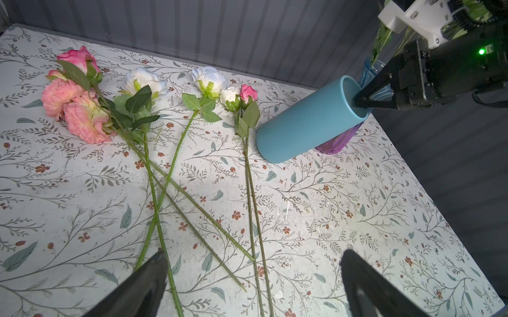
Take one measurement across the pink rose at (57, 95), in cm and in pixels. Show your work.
True span ~ 3.9 cm
Opposite edges: (47, 86), (66, 103)
Span in the image = sqrt((66 - 47)**2 + (103 - 86)**2) = 25 px
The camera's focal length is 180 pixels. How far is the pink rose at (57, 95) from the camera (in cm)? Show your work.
Distance = focal length * true span / span in the image = 180 * 3.9 / 25 = 28.1 cm
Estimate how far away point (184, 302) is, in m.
0.247
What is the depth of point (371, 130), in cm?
68.3
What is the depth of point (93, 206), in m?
0.270
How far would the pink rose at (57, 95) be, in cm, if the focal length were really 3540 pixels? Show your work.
Distance = focal length * true span / span in the image = 3540 * 3.9 / 25 = 552.2 cm
